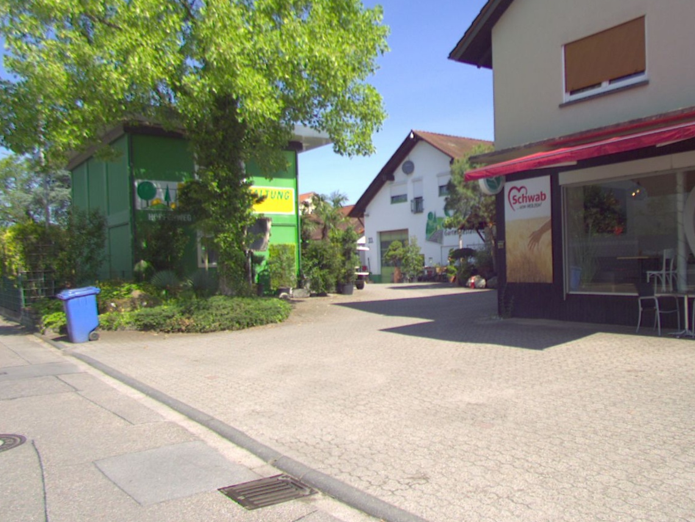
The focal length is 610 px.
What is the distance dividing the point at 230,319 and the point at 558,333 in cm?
764

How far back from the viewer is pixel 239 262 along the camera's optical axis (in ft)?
50.6

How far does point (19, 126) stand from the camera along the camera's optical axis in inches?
523

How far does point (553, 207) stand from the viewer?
41.3 ft

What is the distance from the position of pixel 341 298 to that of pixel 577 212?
366 inches

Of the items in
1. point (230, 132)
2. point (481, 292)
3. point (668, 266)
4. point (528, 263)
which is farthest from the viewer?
point (481, 292)

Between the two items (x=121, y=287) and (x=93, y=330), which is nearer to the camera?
(x=93, y=330)

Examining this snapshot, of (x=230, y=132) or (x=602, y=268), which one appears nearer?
(x=602, y=268)

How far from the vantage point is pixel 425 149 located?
4056 centimetres

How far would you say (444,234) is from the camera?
39103 millimetres

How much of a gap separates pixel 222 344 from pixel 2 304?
49.7 feet

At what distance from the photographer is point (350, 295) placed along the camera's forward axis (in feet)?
69.3

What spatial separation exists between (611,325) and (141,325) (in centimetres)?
997

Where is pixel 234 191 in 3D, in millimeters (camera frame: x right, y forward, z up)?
(-2667, 15061, 1631)

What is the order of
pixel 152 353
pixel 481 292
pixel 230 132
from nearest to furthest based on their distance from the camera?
pixel 152 353
pixel 230 132
pixel 481 292

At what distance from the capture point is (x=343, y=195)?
1006 inches

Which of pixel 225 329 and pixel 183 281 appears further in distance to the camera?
pixel 183 281

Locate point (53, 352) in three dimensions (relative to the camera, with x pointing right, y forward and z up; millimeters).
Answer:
(-4807, 10653, -1473)

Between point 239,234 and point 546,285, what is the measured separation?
24.4ft

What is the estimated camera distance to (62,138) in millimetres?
12731

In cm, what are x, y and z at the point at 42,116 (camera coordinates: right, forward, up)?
(-624, 1339, 291)

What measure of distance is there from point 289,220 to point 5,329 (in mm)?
10417

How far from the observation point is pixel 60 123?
14.9m
